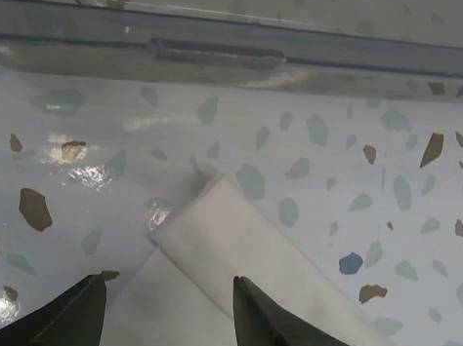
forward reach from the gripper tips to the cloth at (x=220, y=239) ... 44mm.
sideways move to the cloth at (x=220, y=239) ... Right: 25mm.
